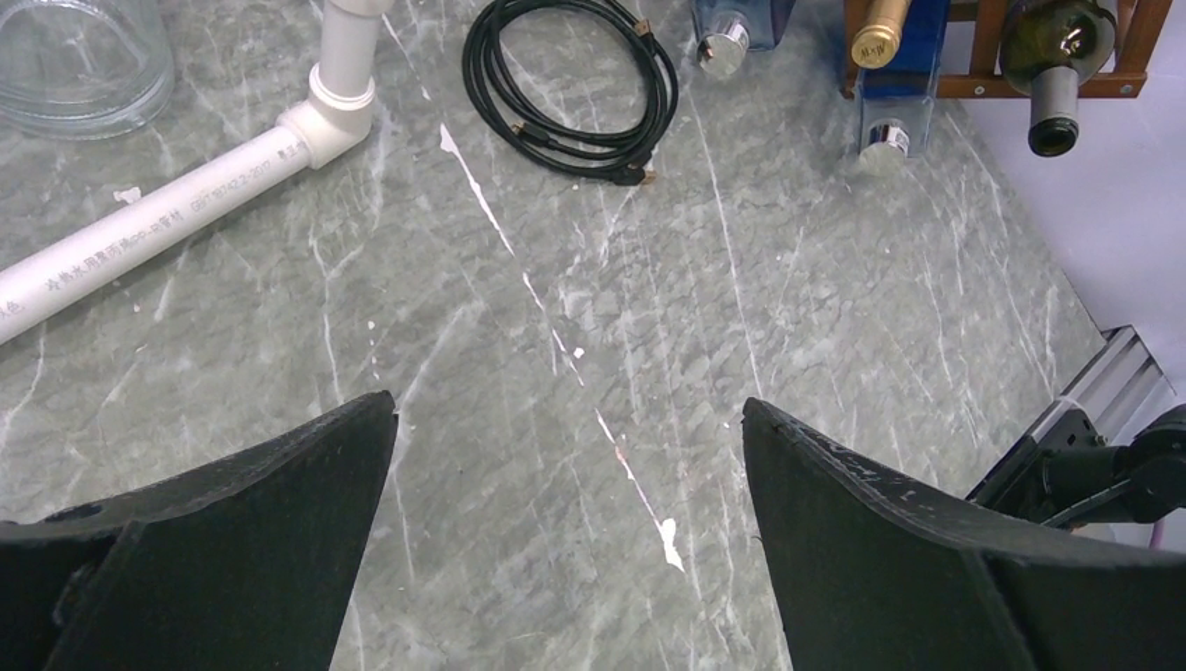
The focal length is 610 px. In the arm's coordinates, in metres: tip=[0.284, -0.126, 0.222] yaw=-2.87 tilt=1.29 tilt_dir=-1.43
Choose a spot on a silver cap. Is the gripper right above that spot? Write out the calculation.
Silver cap: pixel (722, 49)
Spot straight below the gripper: (429, 498)
Offset right in the picture ≈ 0.158 m
Offset up in the picture ≈ 0.311 m
Picture right, in the arm's axes = (cos(yaw), sin(yaw)) = (cos(-2.87), sin(-2.87)) = (-0.963, -0.268)
Picture up, in the arm's axes = (-sin(yaw), cos(yaw)) = (0.268, -0.963)
Move = offset right × picture right + offset up × picture up = 0.158 × (-0.963, -0.268) + 0.311 × (0.268, -0.963) = (-0.069, -0.342) m
New position = tip + move = (0.284, -0.126) + (-0.069, -0.342) = (0.215, -0.468) m
Length of the move = √((-0.069)² + (-0.342)²) = 0.349 m
Lined up (within 0.02 m)? 0.349 ≥ 0.02, so no
